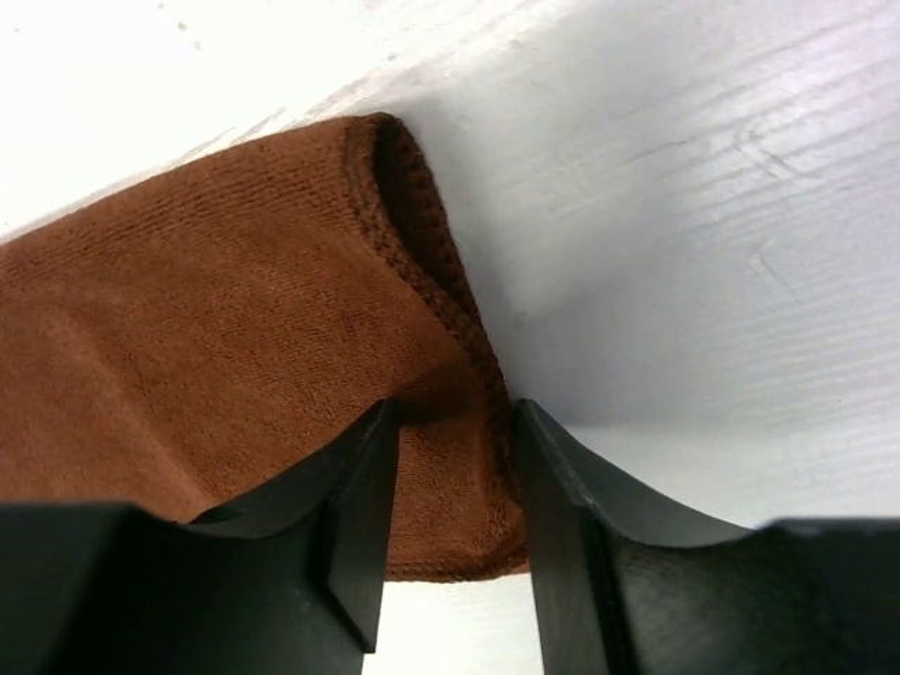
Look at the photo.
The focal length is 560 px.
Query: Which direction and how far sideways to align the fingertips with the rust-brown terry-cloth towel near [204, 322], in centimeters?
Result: left 6.9 centimeters
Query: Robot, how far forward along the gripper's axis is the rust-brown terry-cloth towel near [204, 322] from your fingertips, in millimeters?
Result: 19 millimeters
